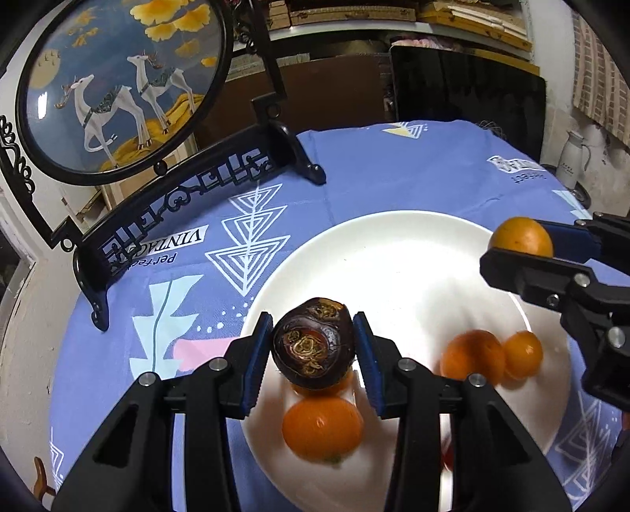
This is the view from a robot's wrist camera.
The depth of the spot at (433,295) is eighteen centimetres.
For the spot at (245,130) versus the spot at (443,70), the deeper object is the spot at (443,70).
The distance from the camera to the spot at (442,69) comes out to one hundred thirty-one centimetres.
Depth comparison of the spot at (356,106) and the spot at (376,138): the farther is the spot at (356,106).
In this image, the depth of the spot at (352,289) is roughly twenty centimetres.
